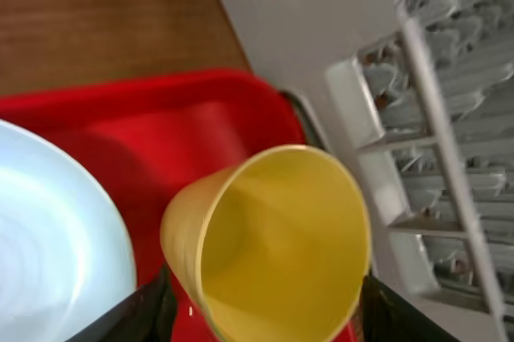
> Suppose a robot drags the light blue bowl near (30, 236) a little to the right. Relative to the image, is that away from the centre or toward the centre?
toward the centre
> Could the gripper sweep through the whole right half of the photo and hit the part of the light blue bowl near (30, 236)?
no
